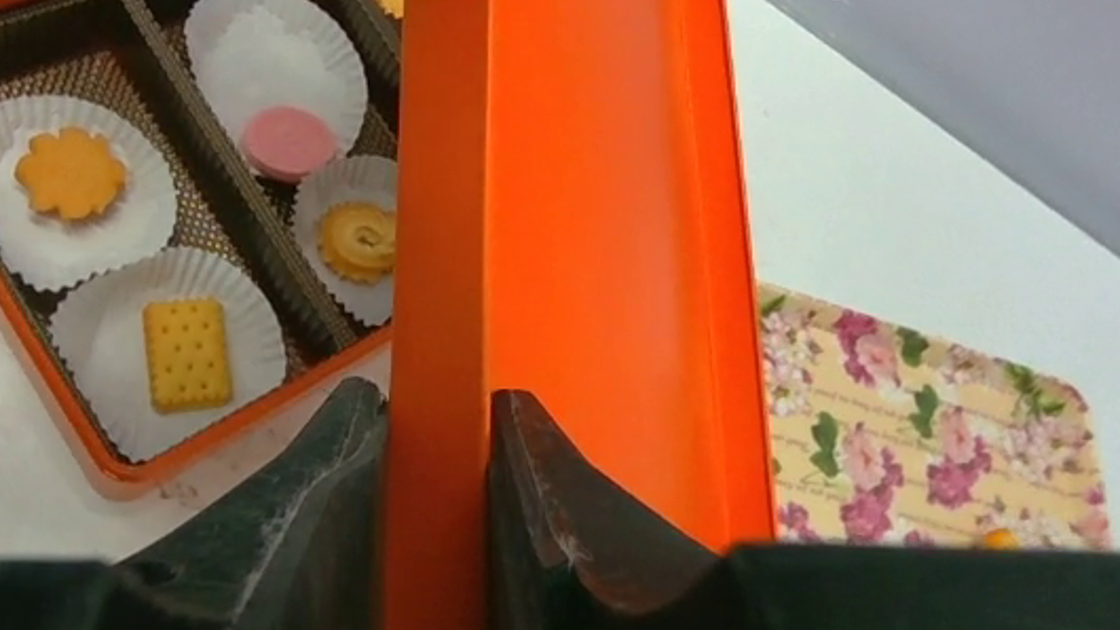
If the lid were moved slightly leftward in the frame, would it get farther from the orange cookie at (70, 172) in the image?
no
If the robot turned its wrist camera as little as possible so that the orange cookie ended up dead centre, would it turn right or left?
left
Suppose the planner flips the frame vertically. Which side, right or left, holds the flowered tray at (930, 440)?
right
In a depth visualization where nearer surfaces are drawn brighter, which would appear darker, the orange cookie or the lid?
the orange cookie
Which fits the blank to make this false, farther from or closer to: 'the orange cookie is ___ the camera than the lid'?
closer to
